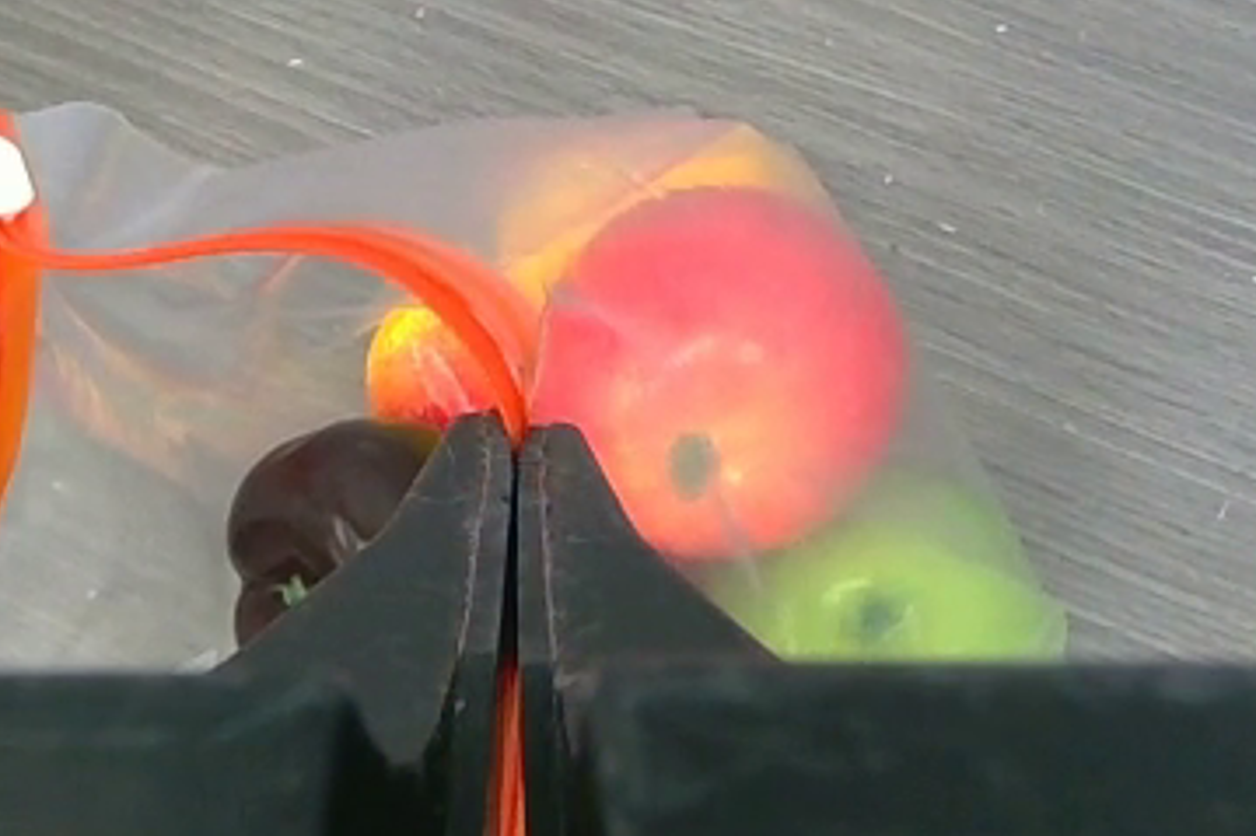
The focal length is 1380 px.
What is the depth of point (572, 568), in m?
0.101
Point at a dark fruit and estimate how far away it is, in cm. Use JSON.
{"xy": [323, 494], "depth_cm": 28.1}
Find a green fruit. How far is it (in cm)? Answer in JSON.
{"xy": [921, 575], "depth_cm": 30.1}
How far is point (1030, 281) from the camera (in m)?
0.384
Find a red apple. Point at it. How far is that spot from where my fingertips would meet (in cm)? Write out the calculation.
Where the fingertips would meet: pixel (513, 449), depth ≈ 14.9 cm
Red apple: pixel (718, 341), depth ≈ 26.9 cm
Ahead = object depth − fingertip depth = 26.9 − 14.9 = 12.0 cm
Right of the fingertips ≈ 3.8 cm
Down from the fingertips ≈ -0.7 cm
Distance = √(ahead² + right² + down²) = √(12.0² + 3.8² + (-0.7)²) = 12.6 cm
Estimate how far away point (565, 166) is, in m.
0.403
